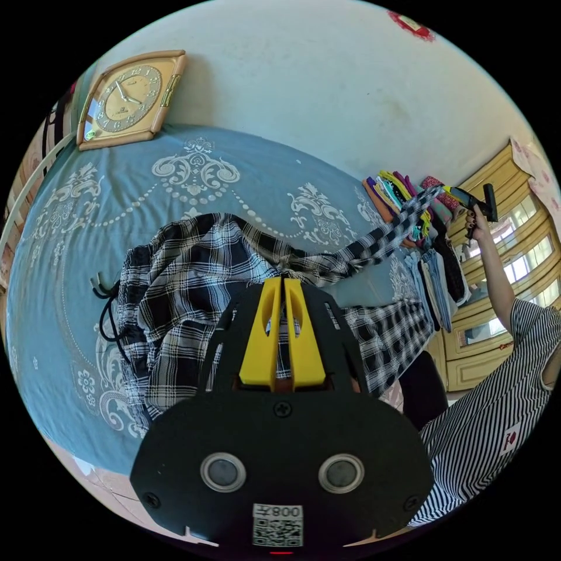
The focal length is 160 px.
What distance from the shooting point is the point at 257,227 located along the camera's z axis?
0.340 metres

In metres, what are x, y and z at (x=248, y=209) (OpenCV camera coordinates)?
(-0.081, -0.174, 0.346)

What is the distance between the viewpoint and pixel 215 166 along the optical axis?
1.151ft

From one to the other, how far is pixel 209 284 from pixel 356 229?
523mm

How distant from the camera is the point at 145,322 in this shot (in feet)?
0.545

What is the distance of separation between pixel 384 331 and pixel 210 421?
1.588 feet

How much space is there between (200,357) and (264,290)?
0.171m

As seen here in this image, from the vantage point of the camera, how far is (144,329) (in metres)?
0.164

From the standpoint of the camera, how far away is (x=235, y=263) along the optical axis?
26.6cm

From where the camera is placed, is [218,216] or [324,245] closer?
[218,216]

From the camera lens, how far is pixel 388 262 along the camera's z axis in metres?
0.568

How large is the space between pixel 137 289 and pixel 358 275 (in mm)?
499

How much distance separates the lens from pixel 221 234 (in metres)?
0.267

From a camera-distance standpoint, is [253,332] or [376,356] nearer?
[253,332]

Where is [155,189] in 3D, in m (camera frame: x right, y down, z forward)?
(-0.284, -0.213, 0.256)

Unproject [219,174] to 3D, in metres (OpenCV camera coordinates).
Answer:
(-0.166, -0.287, 0.347)

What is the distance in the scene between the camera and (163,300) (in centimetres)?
19.5

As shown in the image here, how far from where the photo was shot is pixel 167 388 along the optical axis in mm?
155

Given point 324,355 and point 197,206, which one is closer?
point 324,355

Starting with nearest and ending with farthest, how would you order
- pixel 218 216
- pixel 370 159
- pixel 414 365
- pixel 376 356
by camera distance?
pixel 218 216 < pixel 376 356 < pixel 414 365 < pixel 370 159

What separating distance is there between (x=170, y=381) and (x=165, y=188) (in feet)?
1.233

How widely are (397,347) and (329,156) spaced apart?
863mm

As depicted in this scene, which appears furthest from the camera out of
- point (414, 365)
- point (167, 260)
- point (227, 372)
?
point (414, 365)
